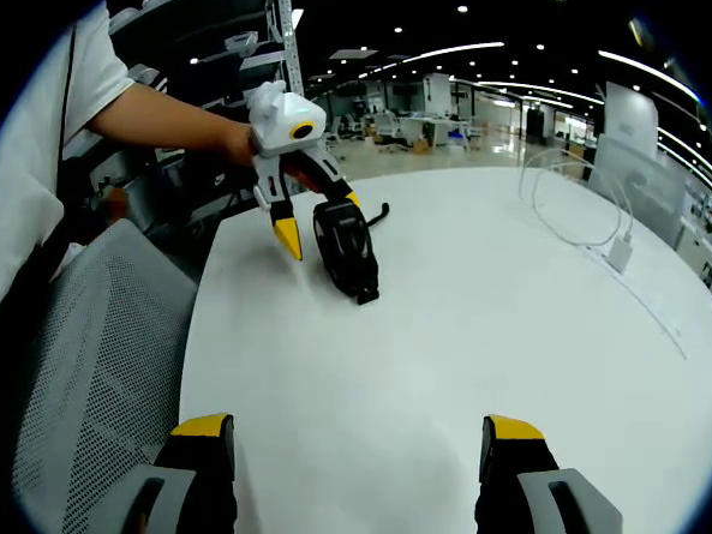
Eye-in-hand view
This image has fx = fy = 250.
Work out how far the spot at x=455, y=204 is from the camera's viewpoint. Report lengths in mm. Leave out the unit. 440
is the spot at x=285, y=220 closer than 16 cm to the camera No.
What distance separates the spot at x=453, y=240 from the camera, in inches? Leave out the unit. 13.3
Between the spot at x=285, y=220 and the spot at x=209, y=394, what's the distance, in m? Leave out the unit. 0.203
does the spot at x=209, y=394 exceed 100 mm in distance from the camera Yes.
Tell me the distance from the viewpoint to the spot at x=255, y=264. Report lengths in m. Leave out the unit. 0.353
